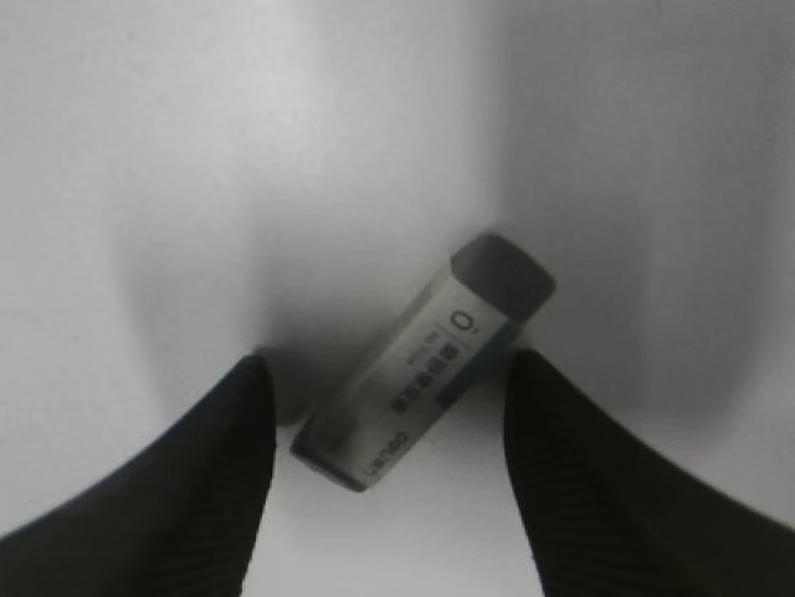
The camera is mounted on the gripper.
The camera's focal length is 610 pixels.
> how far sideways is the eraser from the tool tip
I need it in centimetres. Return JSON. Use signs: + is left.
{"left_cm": -0.6}
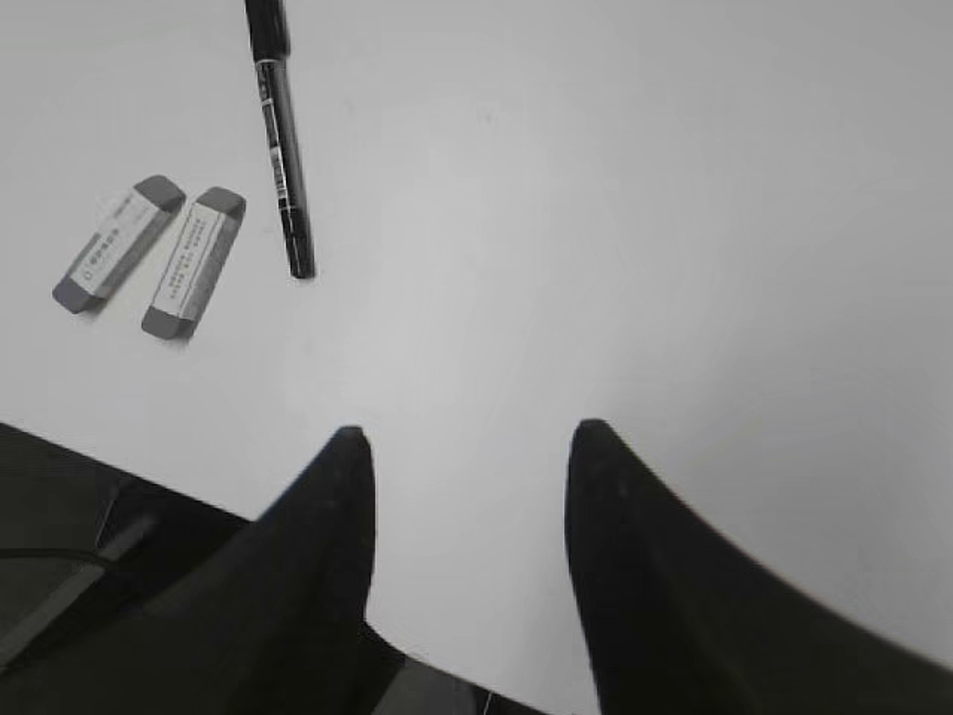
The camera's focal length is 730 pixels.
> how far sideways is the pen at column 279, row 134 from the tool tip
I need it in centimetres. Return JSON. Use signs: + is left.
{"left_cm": 7.3}
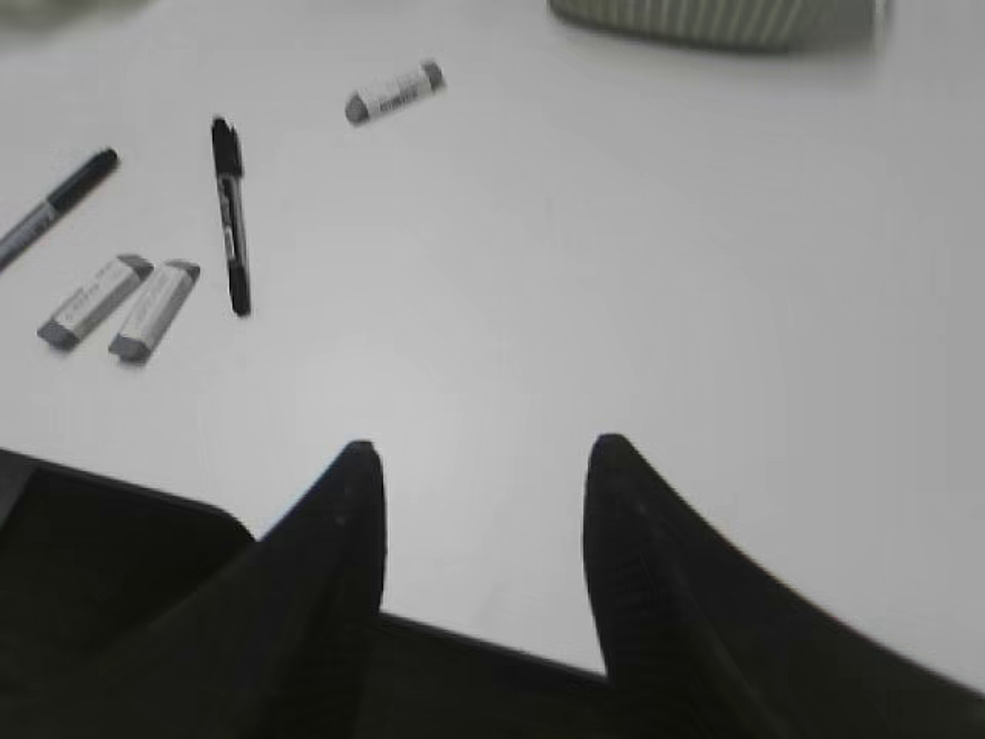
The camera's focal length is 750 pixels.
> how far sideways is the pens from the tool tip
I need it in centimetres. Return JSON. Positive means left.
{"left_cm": 13.4}
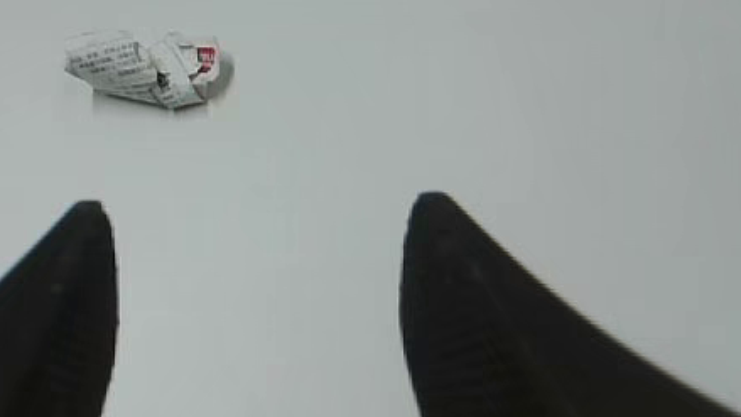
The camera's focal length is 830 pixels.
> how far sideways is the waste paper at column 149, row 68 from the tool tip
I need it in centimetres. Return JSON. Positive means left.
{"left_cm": 5.0}
